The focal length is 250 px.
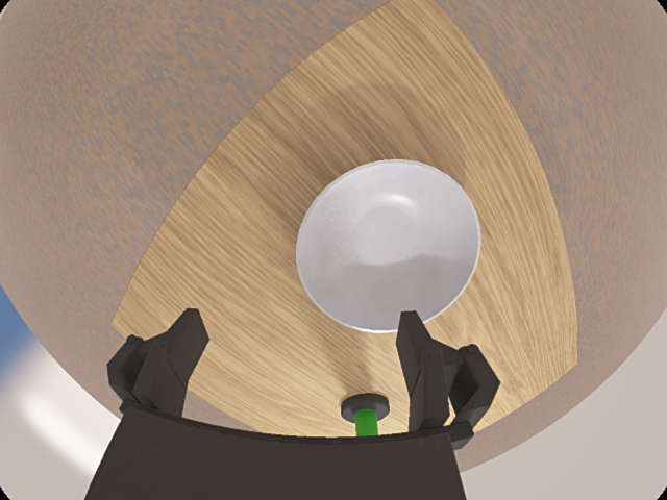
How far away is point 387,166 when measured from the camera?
202mm

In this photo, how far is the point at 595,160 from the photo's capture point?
30.87 inches

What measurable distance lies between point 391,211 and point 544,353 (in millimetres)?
473

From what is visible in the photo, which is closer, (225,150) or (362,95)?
(362,95)

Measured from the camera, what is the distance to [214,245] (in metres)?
0.28

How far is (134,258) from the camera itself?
41.90 inches

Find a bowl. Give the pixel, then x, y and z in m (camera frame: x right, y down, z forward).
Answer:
(388, 245), at (0.060, -0.005, 0.273)

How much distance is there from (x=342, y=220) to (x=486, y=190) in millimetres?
169

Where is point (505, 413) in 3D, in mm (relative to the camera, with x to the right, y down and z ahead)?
(459, 434, 468)

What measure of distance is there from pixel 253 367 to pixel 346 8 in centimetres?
111.4

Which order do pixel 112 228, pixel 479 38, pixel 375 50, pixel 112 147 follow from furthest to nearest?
pixel 112 228 > pixel 112 147 > pixel 479 38 > pixel 375 50

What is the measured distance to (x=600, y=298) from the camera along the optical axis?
1.16m

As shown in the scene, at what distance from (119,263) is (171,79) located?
1.01 metres

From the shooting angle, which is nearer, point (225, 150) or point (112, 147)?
point (225, 150)

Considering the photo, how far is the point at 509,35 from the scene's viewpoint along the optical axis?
0.61m

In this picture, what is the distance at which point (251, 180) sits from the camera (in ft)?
0.82

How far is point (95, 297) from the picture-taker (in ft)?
3.95

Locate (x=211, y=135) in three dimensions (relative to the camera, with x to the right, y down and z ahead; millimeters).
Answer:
(-472, -440, 836)
